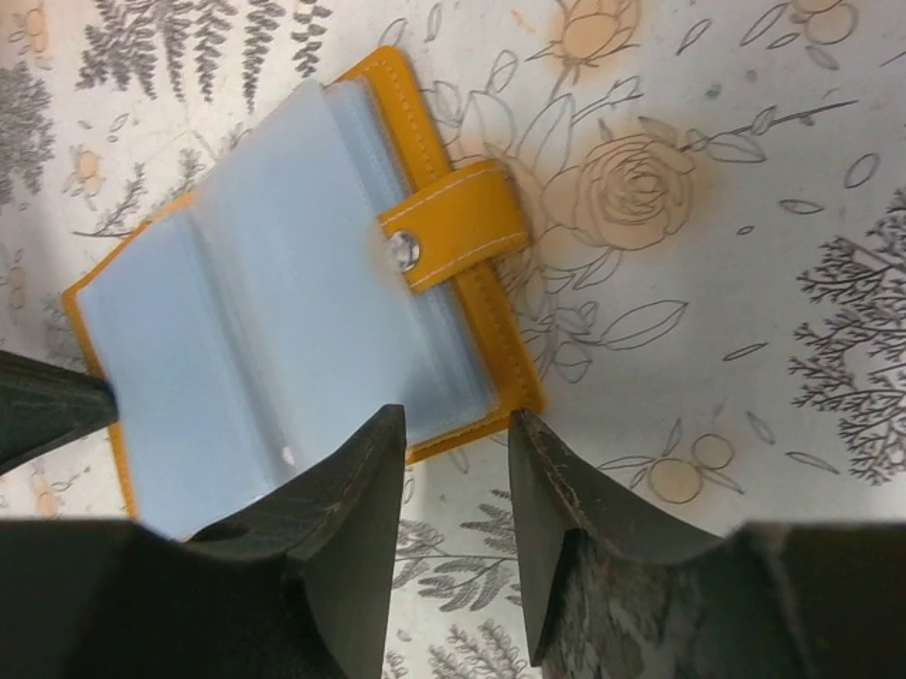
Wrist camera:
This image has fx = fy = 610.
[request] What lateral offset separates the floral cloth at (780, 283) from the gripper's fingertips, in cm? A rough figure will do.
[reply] 7 cm to the right.
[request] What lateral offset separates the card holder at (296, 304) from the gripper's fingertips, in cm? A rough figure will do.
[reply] 4 cm to the left.
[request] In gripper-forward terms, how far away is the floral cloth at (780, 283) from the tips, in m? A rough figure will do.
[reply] 0.01 m.
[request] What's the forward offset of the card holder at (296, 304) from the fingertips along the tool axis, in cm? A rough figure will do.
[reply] 4 cm.
